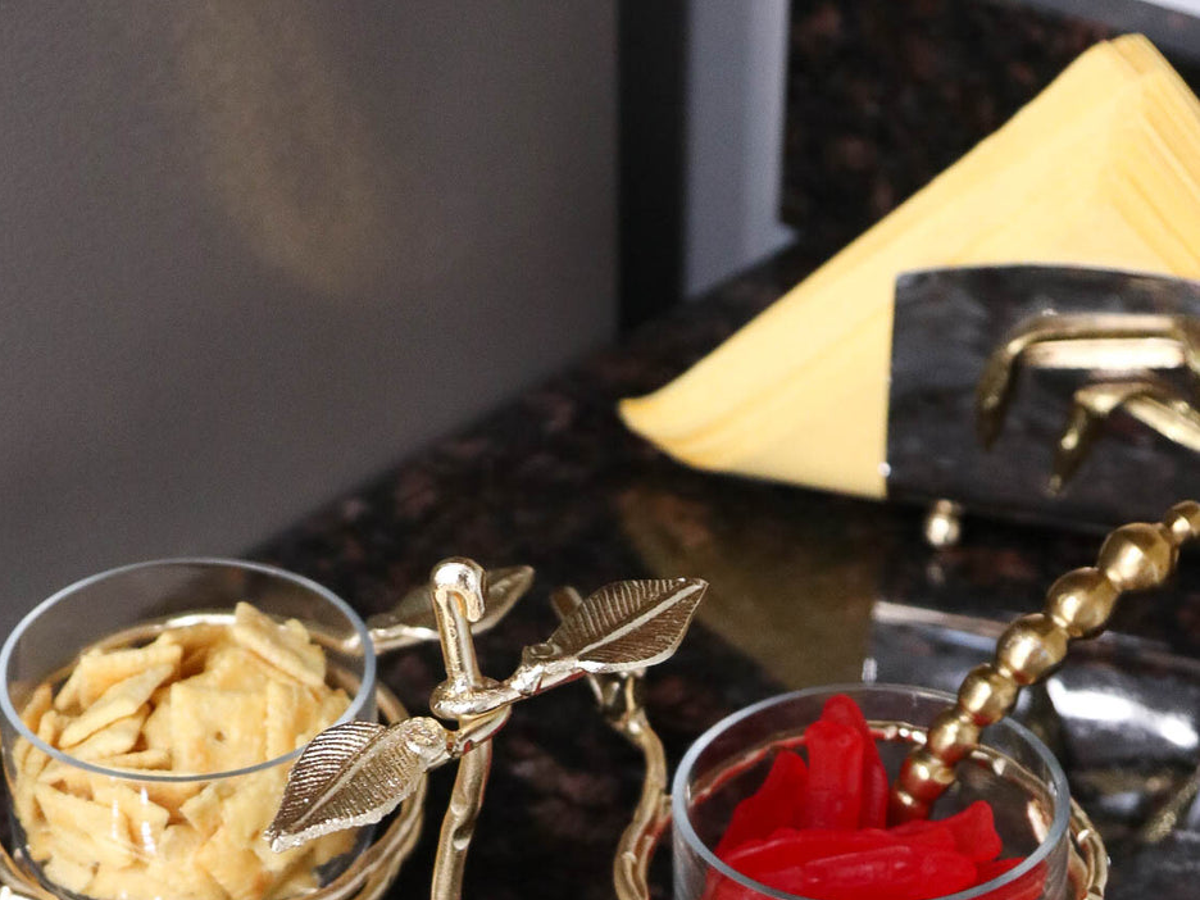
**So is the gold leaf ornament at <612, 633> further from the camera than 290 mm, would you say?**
yes

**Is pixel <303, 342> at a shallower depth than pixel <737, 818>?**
no

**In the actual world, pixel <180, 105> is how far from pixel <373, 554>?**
165 mm

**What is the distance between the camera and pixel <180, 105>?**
1006 mm

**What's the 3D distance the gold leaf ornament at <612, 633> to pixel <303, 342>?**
427 mm

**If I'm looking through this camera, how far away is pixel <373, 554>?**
1073 mm

